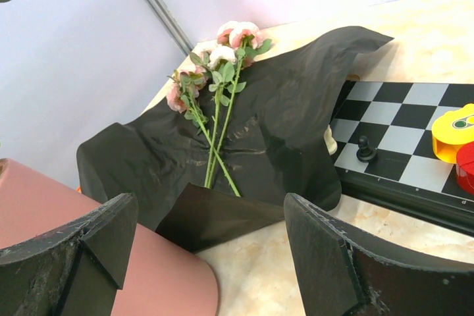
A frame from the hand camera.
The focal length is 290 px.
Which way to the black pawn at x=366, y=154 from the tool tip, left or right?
right

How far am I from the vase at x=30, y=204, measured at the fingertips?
14.0 cm

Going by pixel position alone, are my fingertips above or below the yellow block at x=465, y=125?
below

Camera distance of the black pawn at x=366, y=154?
31.5 cm

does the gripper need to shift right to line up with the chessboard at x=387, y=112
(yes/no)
yes

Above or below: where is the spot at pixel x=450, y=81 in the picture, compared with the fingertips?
above

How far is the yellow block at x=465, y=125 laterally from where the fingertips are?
22.9 cm to the right

